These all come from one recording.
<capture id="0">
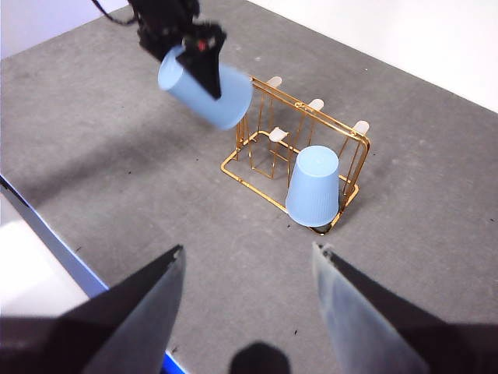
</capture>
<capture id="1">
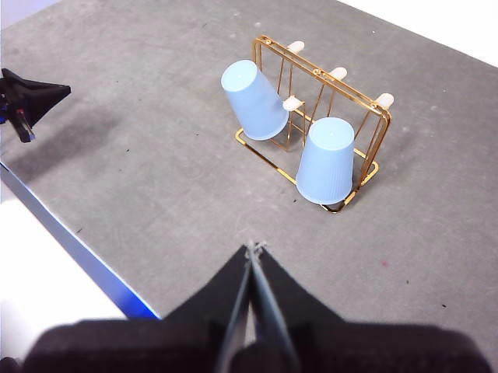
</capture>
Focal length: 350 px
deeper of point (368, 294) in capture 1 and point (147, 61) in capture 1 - Point (147, 61) in capture 1
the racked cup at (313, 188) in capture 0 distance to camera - 18 inches
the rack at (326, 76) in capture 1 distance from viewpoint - 17 inches
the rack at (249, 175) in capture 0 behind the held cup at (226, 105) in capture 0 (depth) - 6 inches
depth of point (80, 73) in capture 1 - 28 inches
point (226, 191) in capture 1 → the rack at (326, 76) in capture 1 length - 9 inches
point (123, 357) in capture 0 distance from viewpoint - 3 inches
